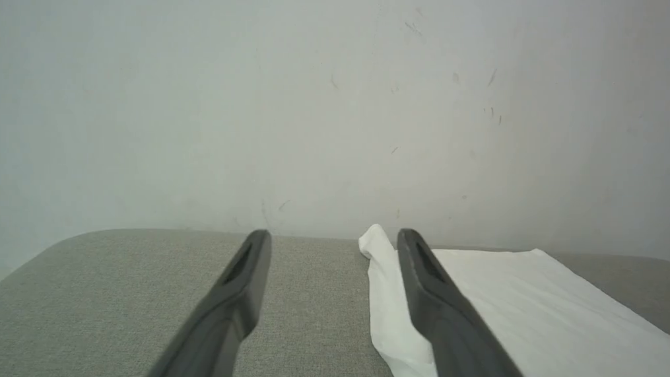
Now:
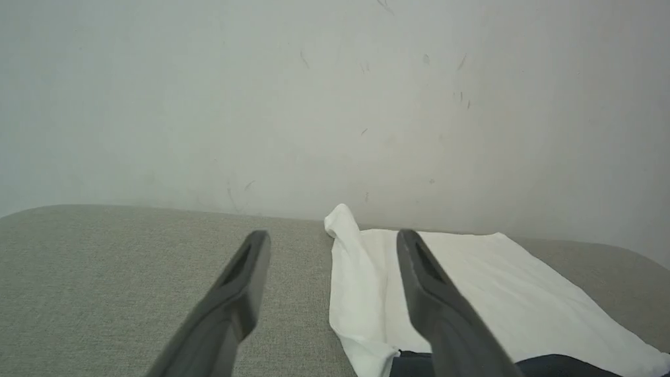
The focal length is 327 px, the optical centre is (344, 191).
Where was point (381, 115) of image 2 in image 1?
[411, 133]
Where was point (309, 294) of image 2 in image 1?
[349, 317]
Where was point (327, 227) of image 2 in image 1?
[362, 248]
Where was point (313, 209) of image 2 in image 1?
[349, 230]
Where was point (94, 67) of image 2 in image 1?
[140, 101]
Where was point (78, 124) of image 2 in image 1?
[125, 154]
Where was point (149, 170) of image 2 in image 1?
[190, 195]
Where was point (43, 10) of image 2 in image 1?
[93, 50]
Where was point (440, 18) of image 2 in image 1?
[468, 37]
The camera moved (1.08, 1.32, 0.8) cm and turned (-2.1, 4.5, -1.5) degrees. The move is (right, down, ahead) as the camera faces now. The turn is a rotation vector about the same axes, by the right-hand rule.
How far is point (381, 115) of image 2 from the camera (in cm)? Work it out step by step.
Same point in image 1: (411, 133)
Lens distortion: small
Without the rotation = (411, 133) rotated by (2.1, -4.5, 1.5) degrees = (387, 123)
Shift in y = 123 - 115 = 8 px, too small to triangulate
Depth: about 56.9 cm
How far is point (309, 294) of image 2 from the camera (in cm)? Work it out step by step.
Same point in image 1: (349, 317)
Lens distortion: small
Without the rotation = (349, 317) rotated by (2.1, -4.5, 1.5) degrees = (320, 303)
Shift in x = 320 - 309 = 11 px
Pixels from centre = 320 - 344 = -24 px
Depth = (focal length * move right - pixels from centre * move ahead) / shift = (327 * 1.08 - (-24) * 0.8) / 11 = (353.16 - (-19.2)) / 11 = 372.36 / 11 = 33.9 cm
